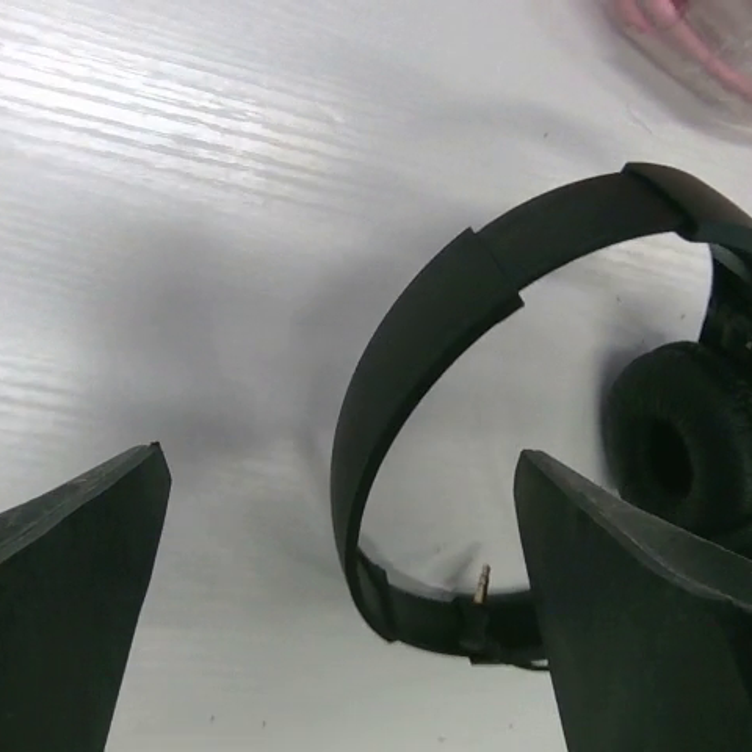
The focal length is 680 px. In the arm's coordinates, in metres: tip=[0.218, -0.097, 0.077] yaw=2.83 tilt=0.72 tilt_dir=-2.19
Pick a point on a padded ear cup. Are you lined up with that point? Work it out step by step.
Padded ear cup: pixel (699, 447)
Going straight down, the gripper lands at: (337, 450)
Gap right in the image: about 0.109 m
Gap up in the image: about -0.011 m
Image right, in the arm's axes = (cos(yaw), sin(yaw)) = (cos(2.83), sin(2.83)) = (-0.952, 0.307)
Image up, in the arm's axes = (-sin(yaw), cos(yaw)) = (-0.307, -0.952)
Move = gap right * image right + gap up * image up = 0.109 * (-0.952, 0.307) + (-0.011) * (-0.307, -0.952) = (-0.100, 0.044) m
Goal = tip + move = (0.218, -0.097) + (-0.100, 0.044) = (0.118, -0.053) m
Distance to move = sqrt((-0.100)^2 + 0.044^2) = 0.109 m
Lined up (within 0.02 m)? 0.109 >= 0.02, so no
